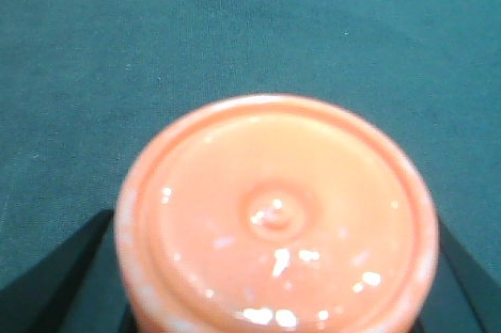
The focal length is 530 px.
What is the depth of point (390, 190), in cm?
8.6
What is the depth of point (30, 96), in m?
0.519
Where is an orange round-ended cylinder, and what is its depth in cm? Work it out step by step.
Position in the image: (278, 232)
Edge pixels: (115, 233), (437, 233)
Apparent size = 437 - 115 = 322 px
Physical size ≈ 4.8 cm
Depth = focal length · physical size / apparent size = 530 · 4.8 / 322 = 7.9 cm
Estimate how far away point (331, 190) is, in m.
0.085
